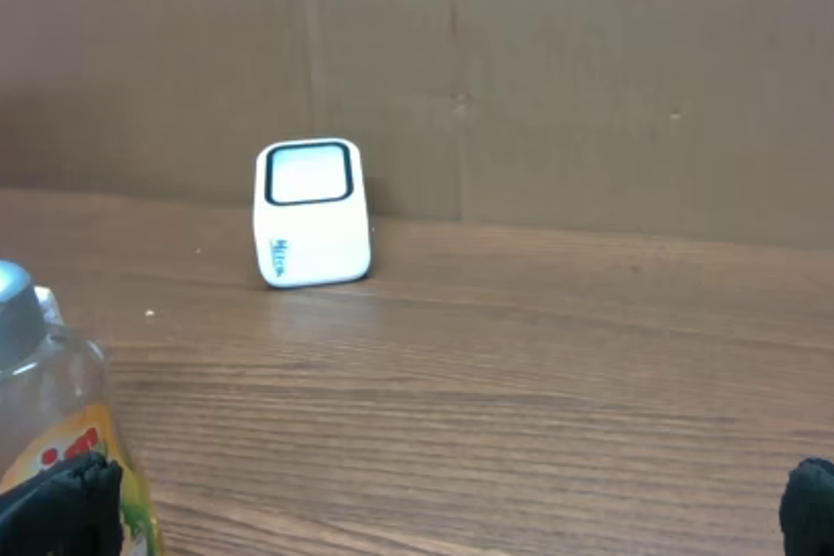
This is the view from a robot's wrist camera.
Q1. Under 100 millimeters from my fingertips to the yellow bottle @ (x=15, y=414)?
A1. No

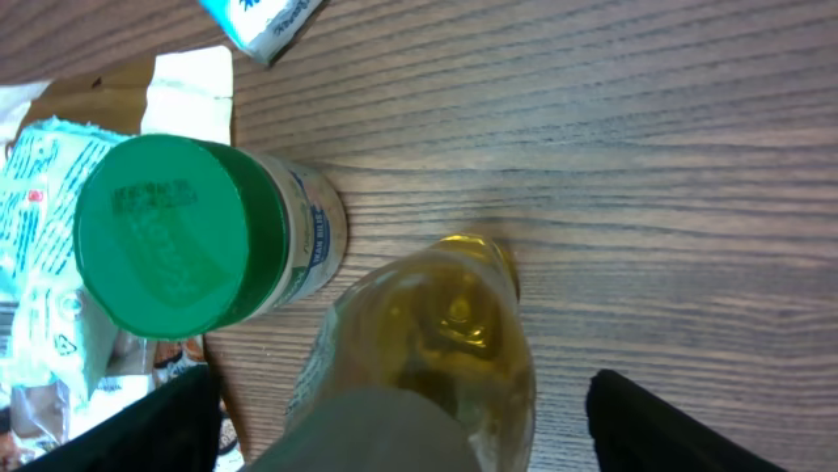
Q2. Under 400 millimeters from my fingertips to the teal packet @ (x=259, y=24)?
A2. Yes

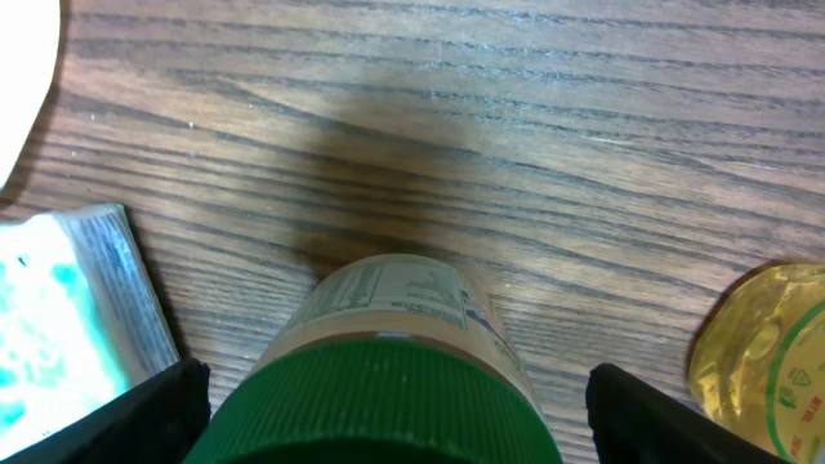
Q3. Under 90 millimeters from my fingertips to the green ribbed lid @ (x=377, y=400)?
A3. Yes

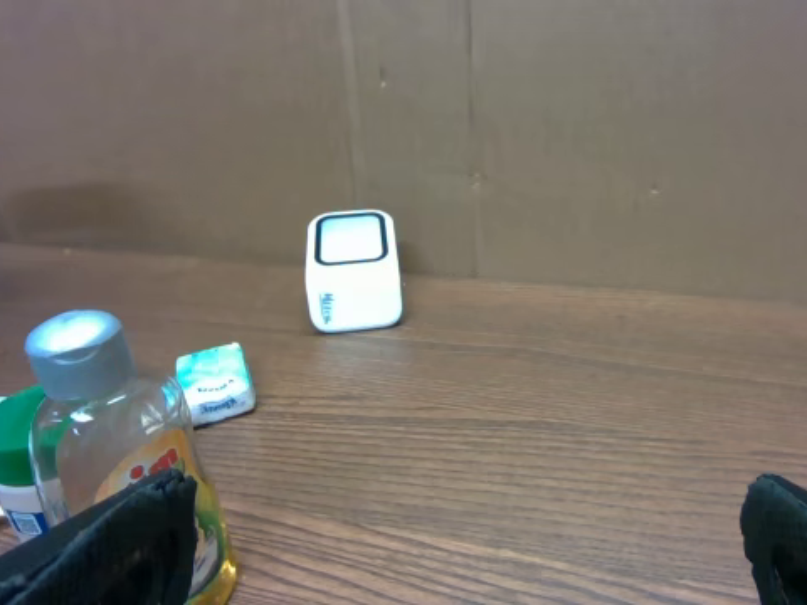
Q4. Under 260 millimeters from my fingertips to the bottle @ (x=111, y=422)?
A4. Yes

